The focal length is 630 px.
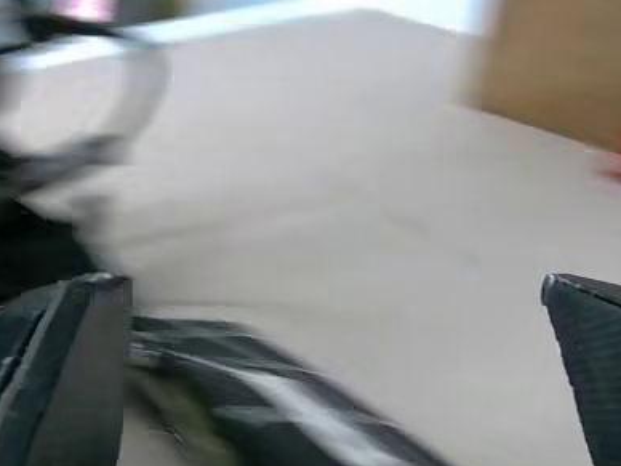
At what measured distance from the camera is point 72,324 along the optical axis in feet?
0.236

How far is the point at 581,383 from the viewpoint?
9.4 cm

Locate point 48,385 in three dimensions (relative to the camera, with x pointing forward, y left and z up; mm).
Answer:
(63, 27, -16)

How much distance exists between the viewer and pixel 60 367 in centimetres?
6.5

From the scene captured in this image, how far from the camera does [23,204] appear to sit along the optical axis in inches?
9.34

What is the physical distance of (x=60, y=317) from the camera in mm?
73

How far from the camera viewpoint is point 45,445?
2.38 inches

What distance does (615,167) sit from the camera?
477 millimetres

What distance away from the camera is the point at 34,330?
7.0 centimetres

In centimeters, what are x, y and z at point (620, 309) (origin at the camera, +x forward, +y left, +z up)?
(8.4, -4.0, -1.0)

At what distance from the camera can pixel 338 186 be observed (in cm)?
44.6
